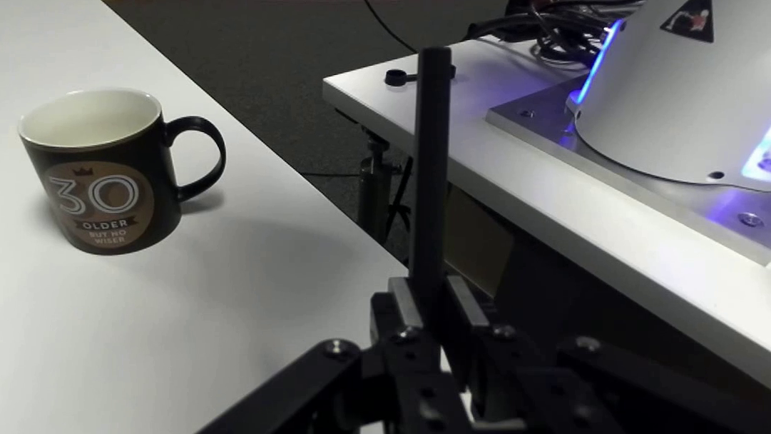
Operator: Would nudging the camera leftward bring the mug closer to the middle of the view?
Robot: yes
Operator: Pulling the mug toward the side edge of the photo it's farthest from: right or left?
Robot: right
